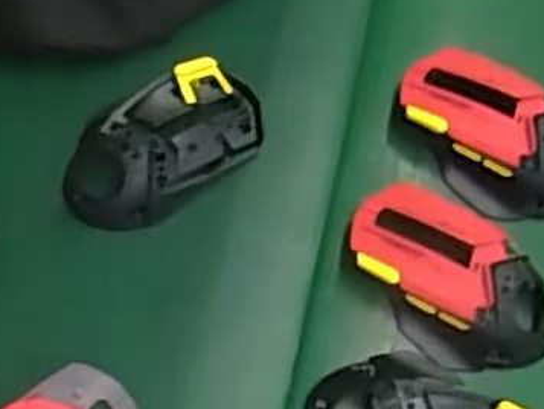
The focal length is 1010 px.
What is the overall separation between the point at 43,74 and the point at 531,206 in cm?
28.6

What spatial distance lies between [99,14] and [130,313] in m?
0.169

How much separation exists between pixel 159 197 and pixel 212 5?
0.124 meters

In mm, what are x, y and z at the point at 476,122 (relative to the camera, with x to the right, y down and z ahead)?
(111, -45, 562)

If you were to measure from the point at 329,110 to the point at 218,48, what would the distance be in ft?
0.250

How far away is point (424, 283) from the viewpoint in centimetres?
53.8

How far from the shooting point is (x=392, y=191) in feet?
1.854

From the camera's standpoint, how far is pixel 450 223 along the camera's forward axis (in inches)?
21.56

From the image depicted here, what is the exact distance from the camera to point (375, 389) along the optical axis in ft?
1.704

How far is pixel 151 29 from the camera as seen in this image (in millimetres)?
573

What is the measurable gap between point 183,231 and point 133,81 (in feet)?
0.294

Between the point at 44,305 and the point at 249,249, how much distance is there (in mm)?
116

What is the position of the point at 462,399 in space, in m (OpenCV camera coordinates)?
(0.093, 0.096, 0.519)

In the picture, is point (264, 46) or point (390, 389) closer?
point (390, 389)

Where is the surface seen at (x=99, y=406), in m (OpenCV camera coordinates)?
(-0.090, 0.105, 0.522)

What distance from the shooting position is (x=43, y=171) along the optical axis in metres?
0.557

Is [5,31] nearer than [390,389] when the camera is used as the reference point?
No

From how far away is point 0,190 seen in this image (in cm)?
55.3

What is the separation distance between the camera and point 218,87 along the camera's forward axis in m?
0.570

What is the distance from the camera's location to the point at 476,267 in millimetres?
538
